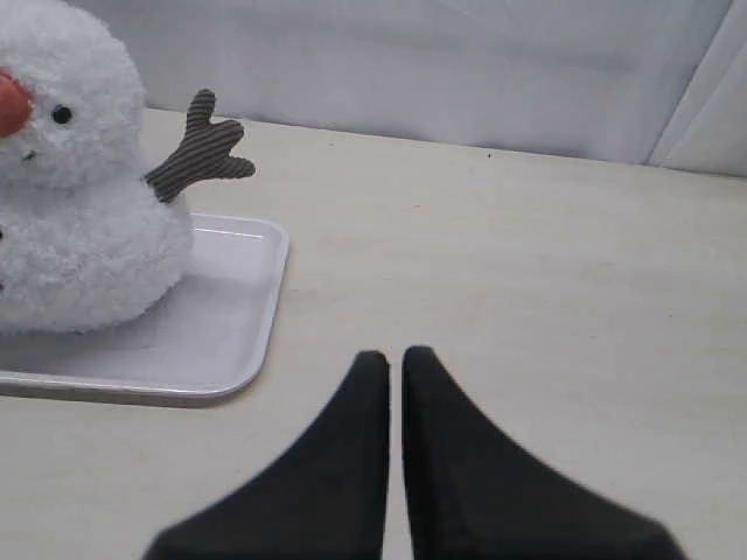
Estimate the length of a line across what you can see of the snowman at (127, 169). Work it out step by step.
Real span ≈ 15.8 cm
Edge pixels: (127, 50), (127, 320)
Span in the image = 320 - 50 = 270 px
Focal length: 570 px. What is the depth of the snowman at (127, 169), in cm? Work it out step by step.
Distance from the camera = focal length × real span / span in the image = 570 × 15.8 / 270 = 33.4 cm
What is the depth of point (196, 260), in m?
0.452
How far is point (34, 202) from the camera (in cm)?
30.2
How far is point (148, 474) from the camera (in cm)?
30.2
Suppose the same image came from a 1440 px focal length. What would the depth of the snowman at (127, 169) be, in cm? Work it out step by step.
Distance from the camera = focal length × real span / span in the image = 1440 × 15.8 / 270 = 84.3 cm
